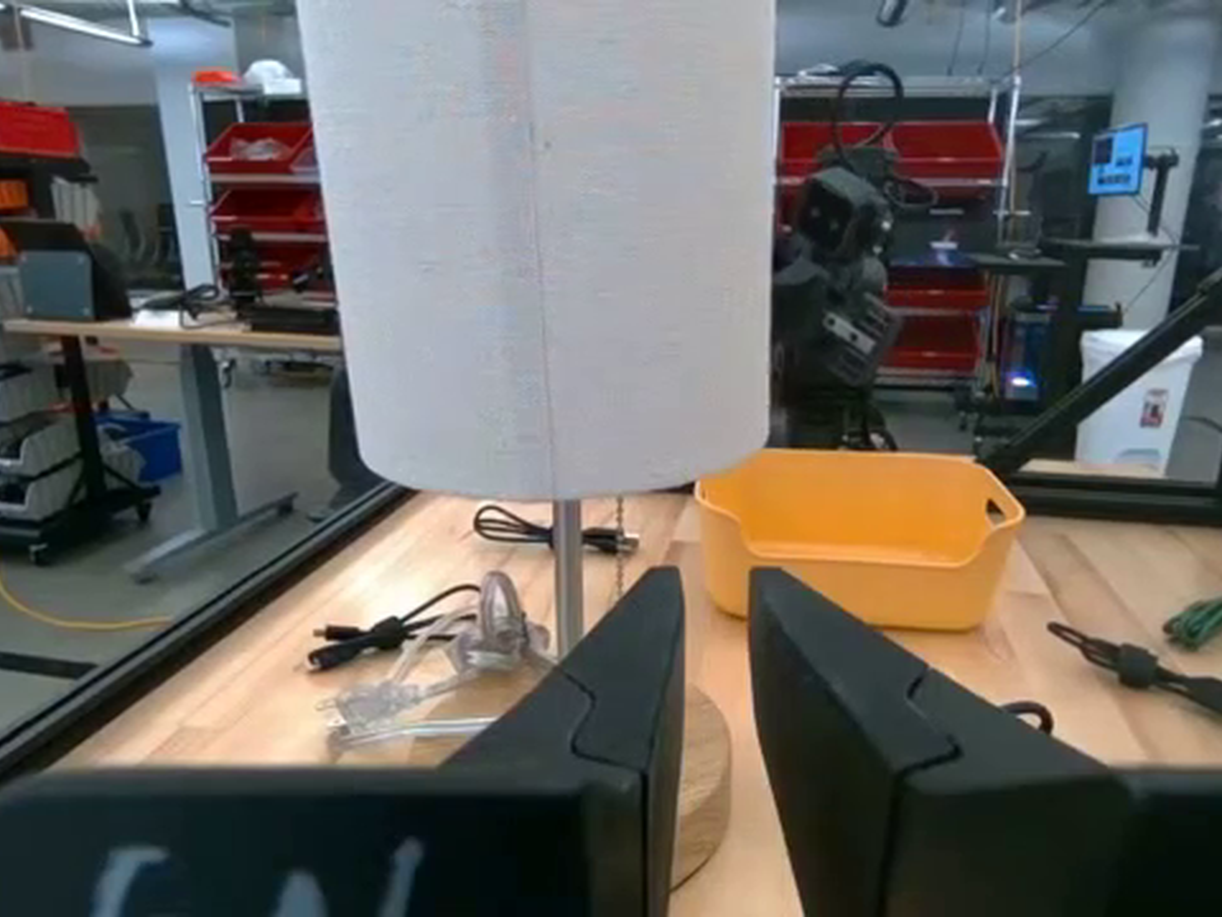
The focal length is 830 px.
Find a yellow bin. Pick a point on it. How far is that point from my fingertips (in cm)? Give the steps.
Where the fingertips would meet: at (722, 611), depth ≈ 11.0 cm
Yellow bin: at (884, 523), depth ≈ 62.8 cm
Forward = object depth − fingertip depth = 62.8 − 11.0 = 51.8 cm
Right of the fingertips ≈ 17.2 cm
Down from the fingertips ≈ 2.4 cm
Distance = √(forward² + right² + down²) = √(51.8² + 17.2² + 2.4²) = 54.6 cm
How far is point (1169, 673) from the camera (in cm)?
45.9
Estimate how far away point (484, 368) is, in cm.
24.5
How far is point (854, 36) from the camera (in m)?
4.392
